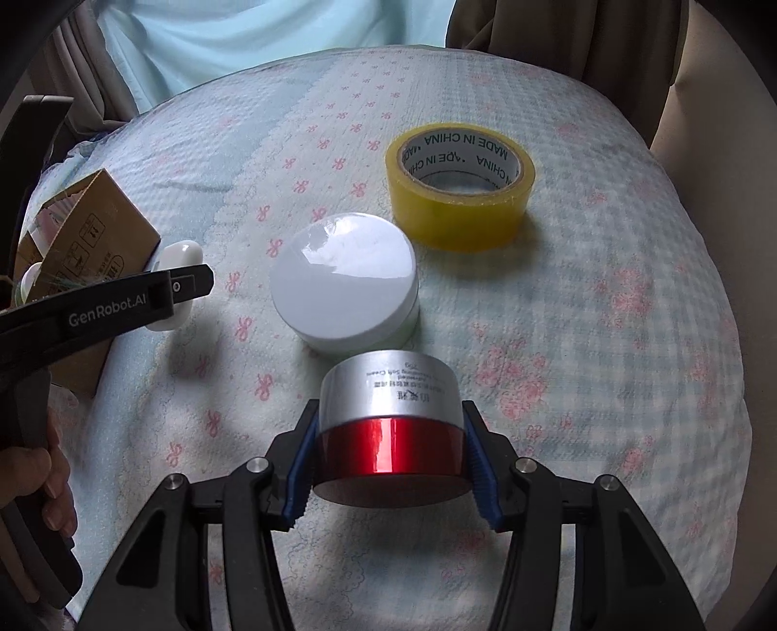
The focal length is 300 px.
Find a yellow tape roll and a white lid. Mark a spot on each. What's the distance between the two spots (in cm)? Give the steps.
Yellow tape roll: at (435, 163), depth ≈ 19.3 cm
White lid: at (344, 281), depth ≈ 12.5 cm
Difference in the image plane ≈ 11.7 cm
Depth difference = 19.3 - 12.5 = 6.8 cm
Distance = √(difference in the image plane² + depth difference²) = √(11.7² + 6.8²) = 13.5 cm
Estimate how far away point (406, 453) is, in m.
0.076
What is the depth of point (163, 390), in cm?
15.4
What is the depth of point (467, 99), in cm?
25.2
